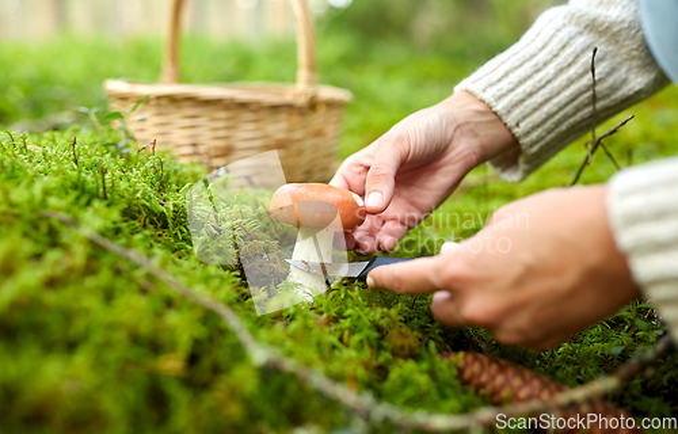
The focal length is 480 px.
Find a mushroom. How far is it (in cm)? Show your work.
Position in the image: (315, 223)
Endpoints: (307, 285), (320, 183)
Span in pixels = √((320 − 307)² + (285 − 183)²) = 103 px
Real span ≈ 8.7 cm
Depth = focal length × real span / span in pixels = 480 × 8.7 / 103 = 40.5 cm
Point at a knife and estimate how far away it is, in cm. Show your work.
Position in the image: (346, 267)
Endpoints: (288, 262), (415, 258)
Span in pixels = √((415 − 288)² + (262 − 258)²) = 127 px
Real span ≈ 11.3 cm
Depth = focal length × real span / span in pixels = 480 × 11.3 / 127 = 42.7 cm
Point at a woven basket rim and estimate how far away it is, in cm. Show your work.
Position in the image: (229, 92)
Endpoints: (105, 87), (351, 95)
Span in pixels = √((351 − 105)² + (95 − 87)²) = 246 px
Real span ≈ 35.5 cm
Depth = focal length × real span / span in pixels = 480 × 35.5 / 246 = 69.3 cm
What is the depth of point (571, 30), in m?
0.524
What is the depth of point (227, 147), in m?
0.663
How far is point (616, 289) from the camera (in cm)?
28.1
